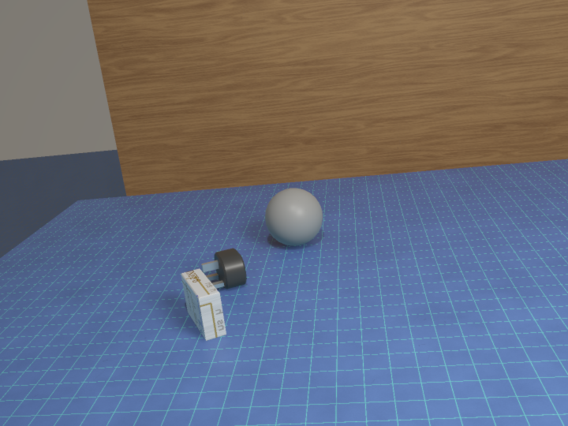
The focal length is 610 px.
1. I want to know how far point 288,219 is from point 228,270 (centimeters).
10.6
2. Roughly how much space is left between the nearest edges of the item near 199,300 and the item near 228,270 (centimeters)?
2.7
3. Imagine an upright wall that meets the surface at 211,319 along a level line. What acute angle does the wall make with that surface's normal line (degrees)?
90
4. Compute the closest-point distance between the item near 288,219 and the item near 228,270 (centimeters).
6.3
